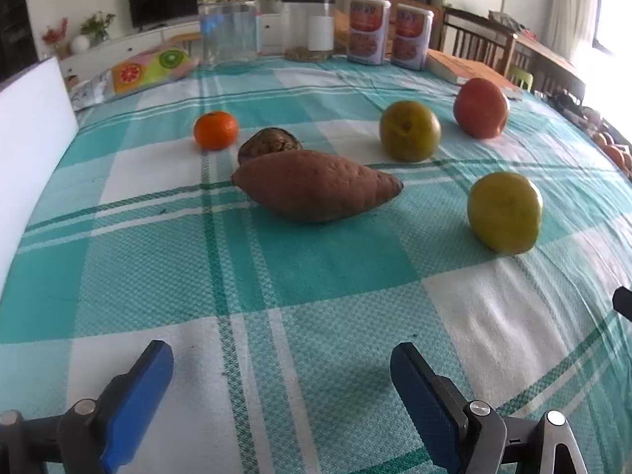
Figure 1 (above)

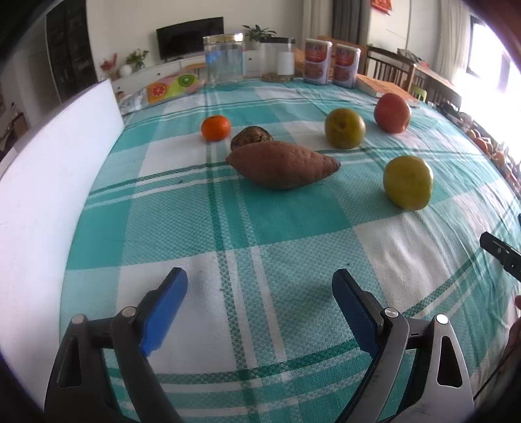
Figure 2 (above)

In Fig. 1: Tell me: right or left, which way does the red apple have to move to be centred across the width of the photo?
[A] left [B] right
[A]
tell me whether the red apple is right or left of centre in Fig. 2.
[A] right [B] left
[A]
